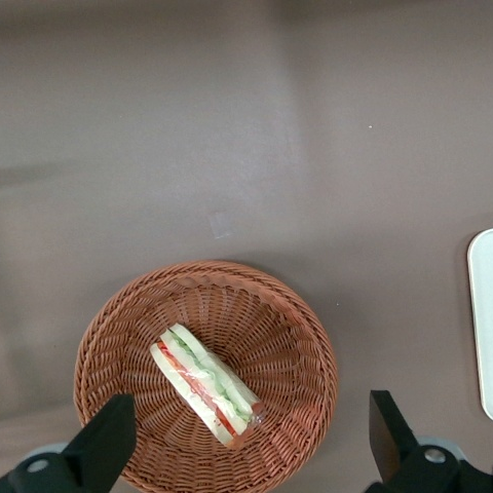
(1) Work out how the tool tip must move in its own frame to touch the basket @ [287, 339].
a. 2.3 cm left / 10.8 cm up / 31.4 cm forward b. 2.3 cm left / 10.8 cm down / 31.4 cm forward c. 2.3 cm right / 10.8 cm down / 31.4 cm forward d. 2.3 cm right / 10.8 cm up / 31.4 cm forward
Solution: c
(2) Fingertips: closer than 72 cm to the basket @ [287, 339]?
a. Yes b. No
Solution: a
